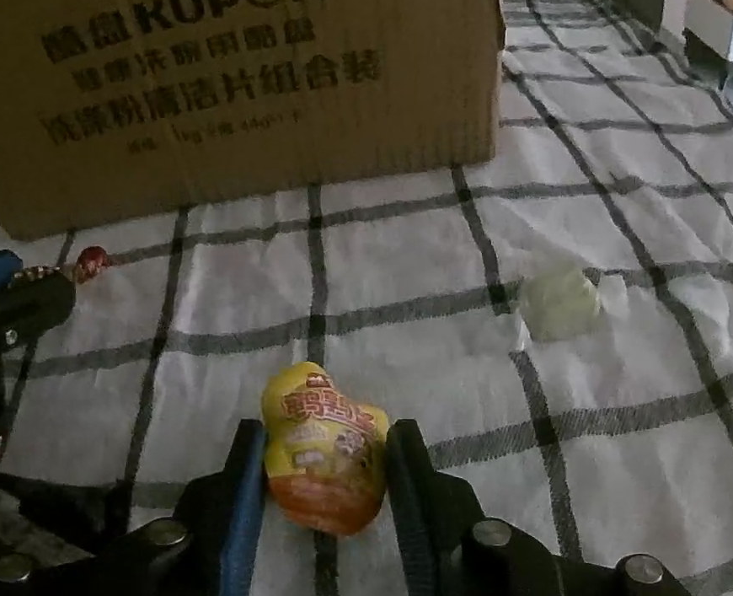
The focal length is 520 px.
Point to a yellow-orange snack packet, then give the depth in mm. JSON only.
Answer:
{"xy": [324, 456], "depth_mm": 109}

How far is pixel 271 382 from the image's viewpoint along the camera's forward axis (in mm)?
126

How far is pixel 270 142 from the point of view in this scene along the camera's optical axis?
19.4cm

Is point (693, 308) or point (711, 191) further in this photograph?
point (711, 191)

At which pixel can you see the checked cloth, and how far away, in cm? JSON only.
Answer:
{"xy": [699, 473], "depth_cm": 11.6}

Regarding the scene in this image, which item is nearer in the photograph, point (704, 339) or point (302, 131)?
point (704, 339)

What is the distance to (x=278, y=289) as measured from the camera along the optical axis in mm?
178

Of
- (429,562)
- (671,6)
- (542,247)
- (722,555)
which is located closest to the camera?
(429,562)

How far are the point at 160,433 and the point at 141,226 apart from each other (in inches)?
4.18

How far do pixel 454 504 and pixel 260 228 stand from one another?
0.142m

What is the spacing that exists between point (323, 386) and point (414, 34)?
0.123 metres

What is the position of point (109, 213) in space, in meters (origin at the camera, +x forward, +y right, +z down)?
(0.210, -0.114, -0.038)

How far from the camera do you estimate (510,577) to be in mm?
68

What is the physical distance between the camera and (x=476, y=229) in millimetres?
189

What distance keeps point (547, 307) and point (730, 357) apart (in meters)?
0.065

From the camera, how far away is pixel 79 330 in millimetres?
174

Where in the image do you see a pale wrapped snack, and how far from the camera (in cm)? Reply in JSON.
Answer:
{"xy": [560, 296], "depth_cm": 16.0}

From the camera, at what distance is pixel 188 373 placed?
15.7 cm

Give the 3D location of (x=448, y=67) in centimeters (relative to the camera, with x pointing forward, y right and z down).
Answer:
(17.6, 3.1, -8.4)

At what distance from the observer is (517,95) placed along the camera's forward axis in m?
0.256
